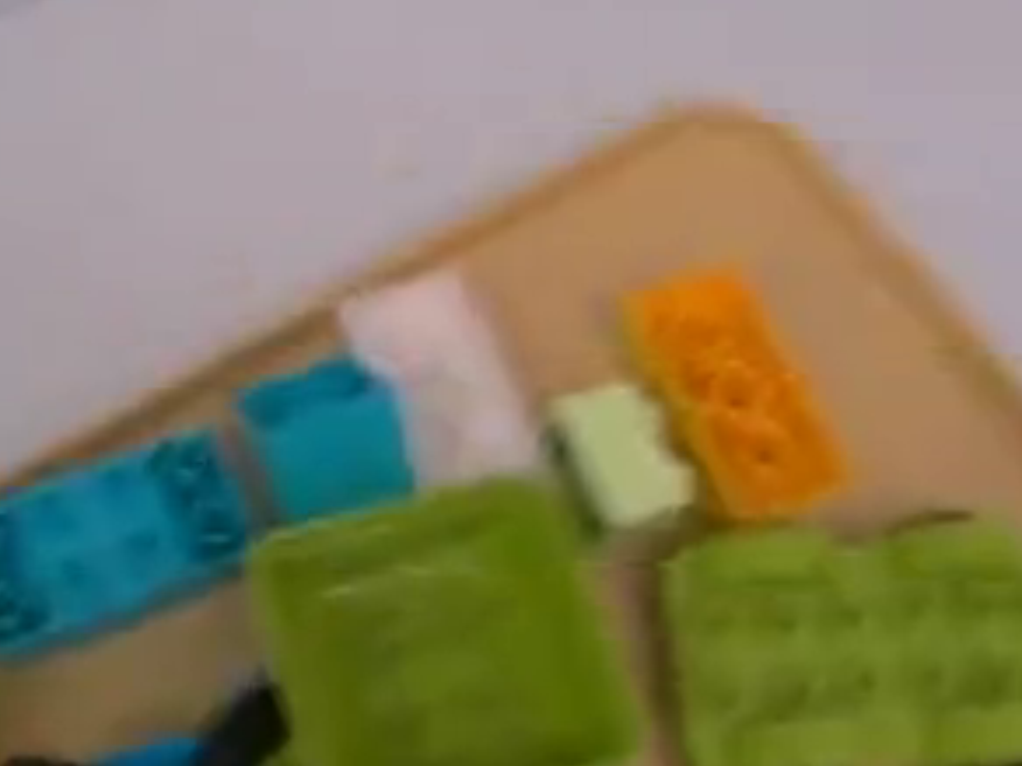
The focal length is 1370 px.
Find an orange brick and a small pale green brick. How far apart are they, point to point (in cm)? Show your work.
Orange brick: at (743, 407), depth ~ 33.2 cm
Small pale green brick: at (610, 424), depth ~ 31.2 cm
Difference across the image ~ 3.5 cm
Depth difference = 33.2 - 31.2 = 2.0 cm
Straight-line distance = sqrt(difference across the image**2 + depth difference**2) = sqrt(3.5**2 + 2.0**2) = 4.0 cm
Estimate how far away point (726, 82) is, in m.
0.400
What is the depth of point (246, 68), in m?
0.378
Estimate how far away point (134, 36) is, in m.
0.376
